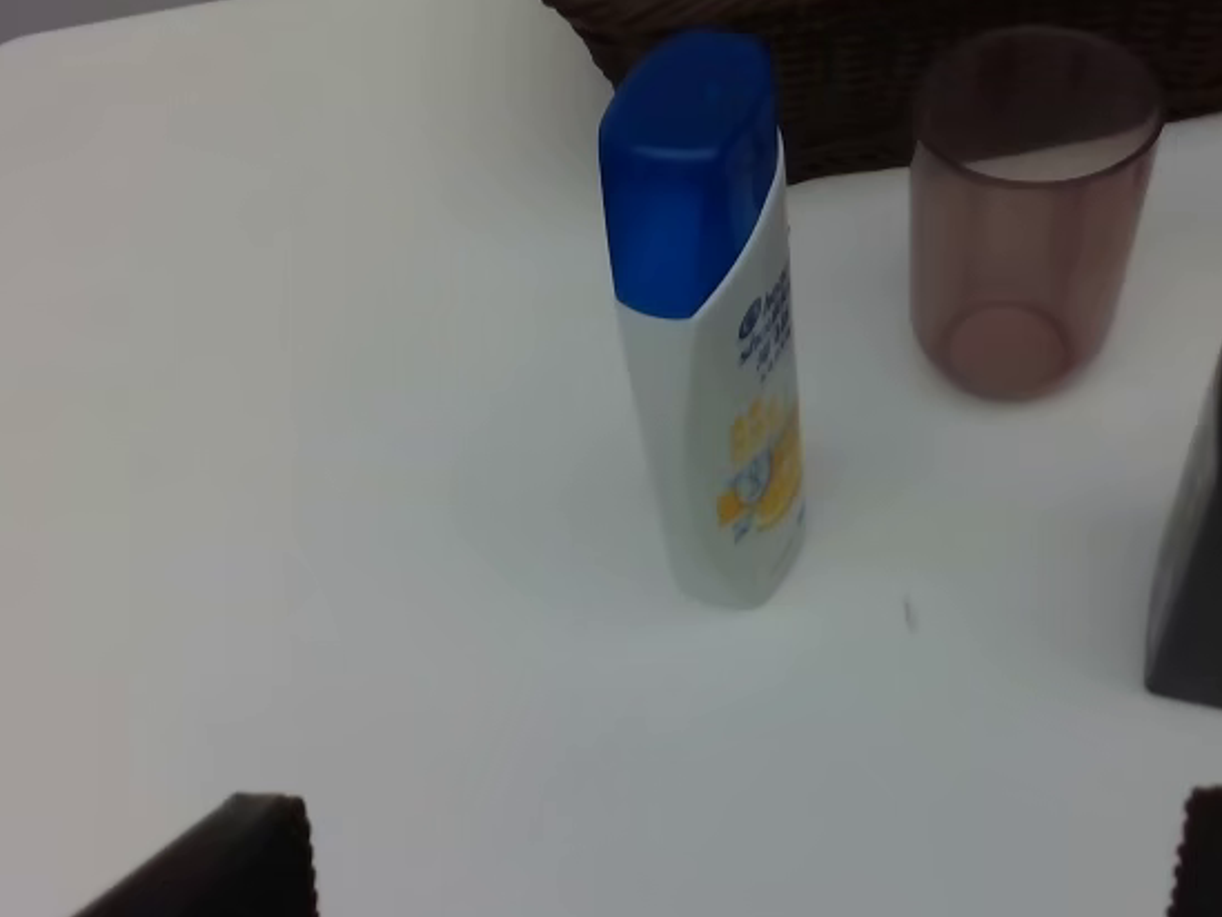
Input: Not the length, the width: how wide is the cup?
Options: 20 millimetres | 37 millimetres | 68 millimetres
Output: 68 millimetres
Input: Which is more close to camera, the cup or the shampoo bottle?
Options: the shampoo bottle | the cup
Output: the shampoo bottle
